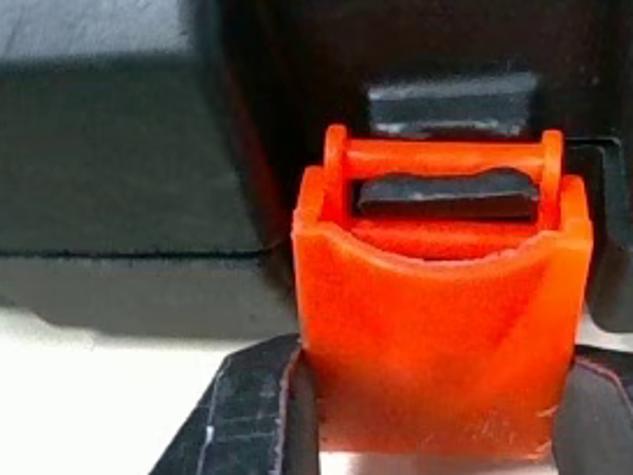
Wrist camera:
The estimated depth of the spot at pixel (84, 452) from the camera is 4 inches.
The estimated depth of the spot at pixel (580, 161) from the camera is 3 inches.
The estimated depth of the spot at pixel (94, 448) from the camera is 4 inches.
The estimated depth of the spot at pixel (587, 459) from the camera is 4 inches.
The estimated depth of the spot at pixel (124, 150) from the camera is 3 inches.
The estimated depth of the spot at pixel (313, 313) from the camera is 4 inches.
